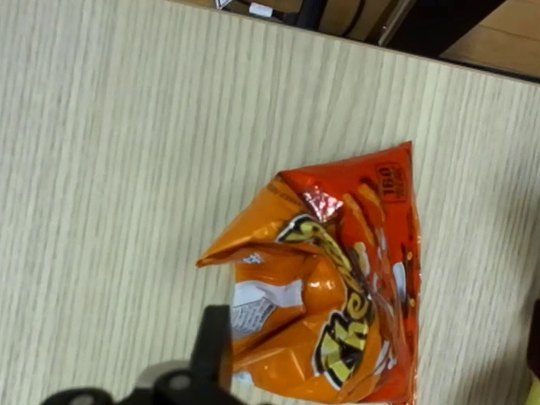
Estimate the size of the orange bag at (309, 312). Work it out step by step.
Actual span ≈ 8.7 cm
Opposite edges: (305, 167), (313, 402)
Apparent span = √((313 - 305)² + (402 - 167)²) = 235 px
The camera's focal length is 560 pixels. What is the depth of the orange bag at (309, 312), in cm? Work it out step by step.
Distance from the camera = focal length · actual span / apparent span = 560 · 8.7 / 235 = 20.7 cm
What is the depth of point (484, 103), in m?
0.250
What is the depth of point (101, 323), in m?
0.251
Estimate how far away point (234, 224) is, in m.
0.205
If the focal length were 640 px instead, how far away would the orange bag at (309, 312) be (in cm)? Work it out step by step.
Distance from the camera = focal length · actual span / apparent span = 640 · 8.7 / 235 = 23.7 cm
